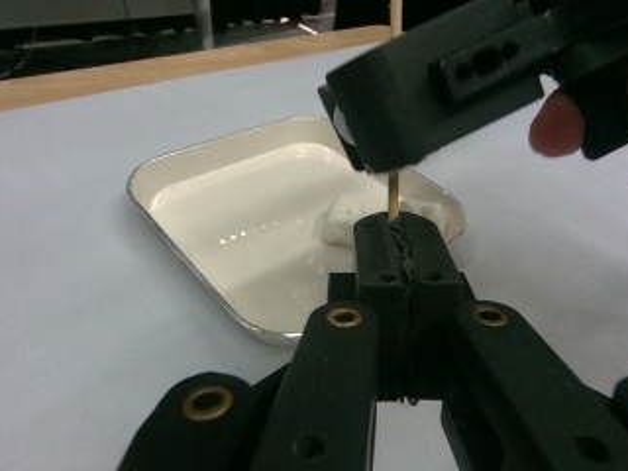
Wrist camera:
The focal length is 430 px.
- How far back from the lens is the white tray @ column 193, row 157? I need it in cm.
- Estimated at 26.8 cm.
- How far back from the lens is point column 340, row 224? I need it in cm.
- Estimated at 23.9 cm.
- How far back from the lens is point column 256, row 277? I need it in cm.
- Estimated at 21.8 cm.
- How far back from the lens is point column 220, row 32? I need it in cm.
- Estimated at 213.4 cm.
- How far back from the lens is point column 101, row 104? I need it in cm.
- Estimated at 33.4 cm.
- How far back from the lens is point column 583, row 305? I need it in cm.
- Estimated at 22.2 cm.
- I want to know how far point column 271, row 242 is from the camera. I need it in cm.
- Depth: 23.6 cm.
- distance the white tray @ column 193, row 157 and point column 220, row 32
I need it in cm.
- The distance is about 212.8 cm.
